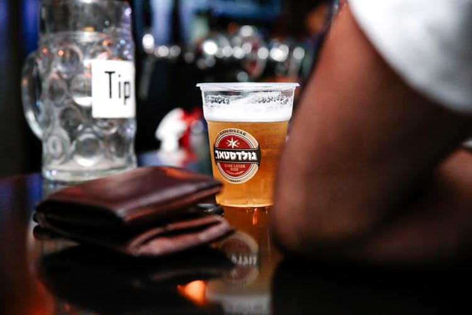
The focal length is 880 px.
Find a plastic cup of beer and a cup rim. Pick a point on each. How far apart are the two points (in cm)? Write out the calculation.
Plastic cup of beer: at (246, 137), depth ≈ 74.7 cm
Cup rim: at (247, 85), depth ≈ 76.8 cm
Gap in the image plane ≈ 4.5 cm
Depth gap = 76.8 - 74.7 = 2.1 cm
Distance = sqrt(gap in the image plane^2 + depth gap^2) = sqrt(4.5^2 + 2.1^2) = 5.0 cm
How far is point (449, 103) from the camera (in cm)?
52.2
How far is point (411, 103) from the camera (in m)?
0.536
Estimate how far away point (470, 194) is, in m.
0.613
